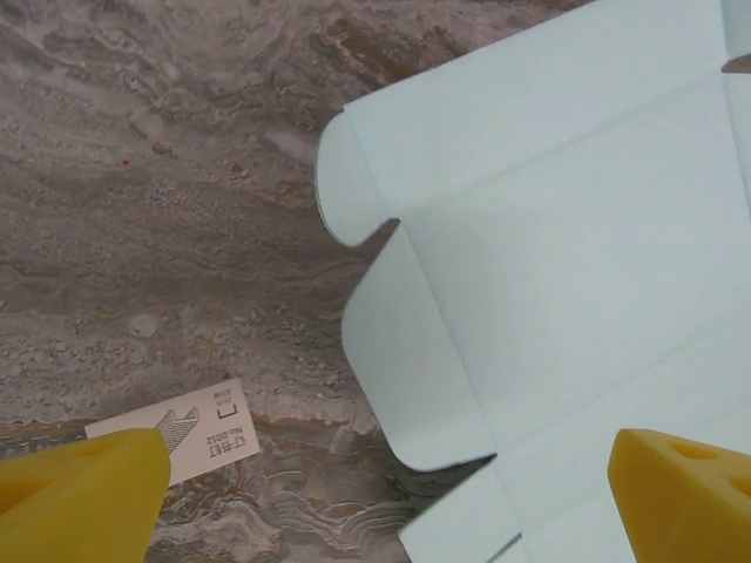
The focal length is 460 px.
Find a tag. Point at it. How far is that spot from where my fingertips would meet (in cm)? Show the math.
Where the fingertips would meet: pixel (387, 455), depth ≈ 9.3 cm
Tag: pixel (194, 429), depth ≈ 17.1 cm
Ahead = object depth - fingertip depth = 17.1 - 9.3 = 7.8 cm
Right of the fingertips ≈ -7.1 cm
Down from the fingertips ≈ 2.0 cm
Total distance = sqrt(ahead^2 + right^2 + down^2) = sqrt(7.8^2 + (-7.1)^2 + 2.0^2) = 10.7 cm
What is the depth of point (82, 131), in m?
0.203
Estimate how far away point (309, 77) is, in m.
0.254
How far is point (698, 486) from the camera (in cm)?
6.8
